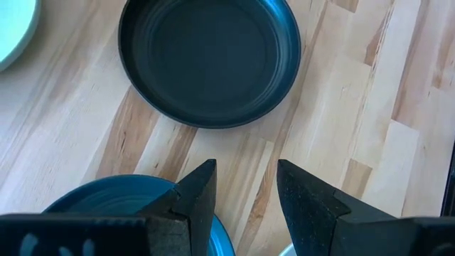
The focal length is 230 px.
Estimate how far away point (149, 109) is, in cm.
25.4
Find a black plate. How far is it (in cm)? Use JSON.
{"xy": [210, 50], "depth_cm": 26.9}
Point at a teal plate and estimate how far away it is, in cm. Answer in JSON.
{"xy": [117, 195], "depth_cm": 22.0}
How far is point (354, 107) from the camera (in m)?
0.290
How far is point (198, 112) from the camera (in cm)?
24.9
